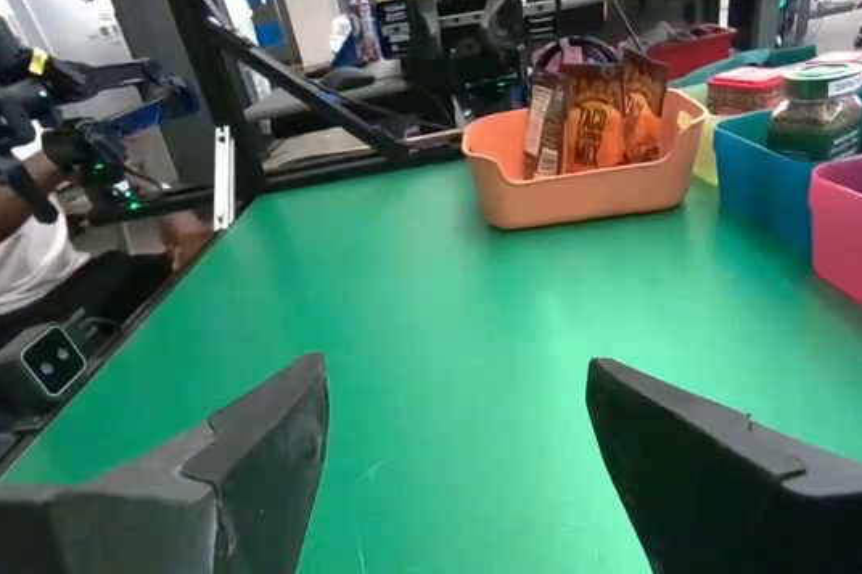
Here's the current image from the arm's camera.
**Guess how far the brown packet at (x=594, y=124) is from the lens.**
47.8 centimetres.

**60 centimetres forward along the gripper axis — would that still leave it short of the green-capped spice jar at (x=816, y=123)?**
No.

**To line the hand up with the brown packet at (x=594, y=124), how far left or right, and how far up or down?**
Right by 15.3 centimetres, then up by 2.7 centimetres.

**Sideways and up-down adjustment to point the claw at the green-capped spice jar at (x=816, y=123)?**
Right by 27.2 centimetres, then up by 3.6 centimetres.

